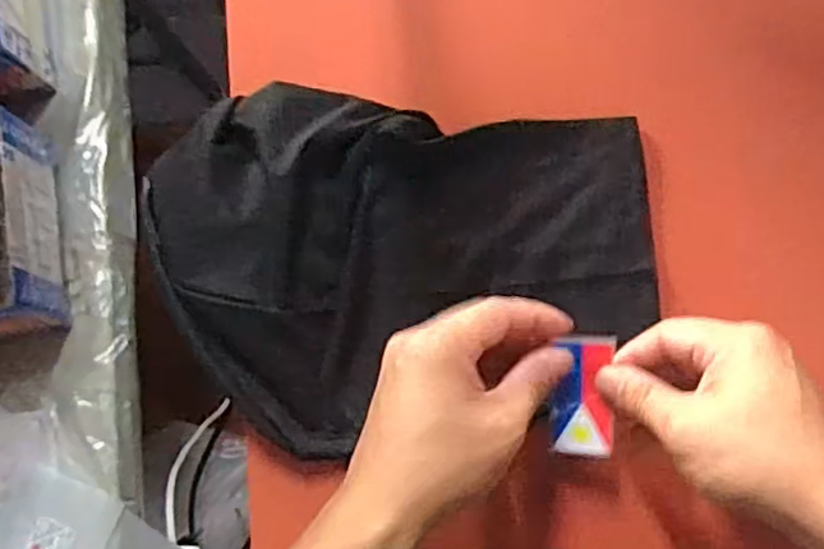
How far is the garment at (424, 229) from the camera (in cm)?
45.2
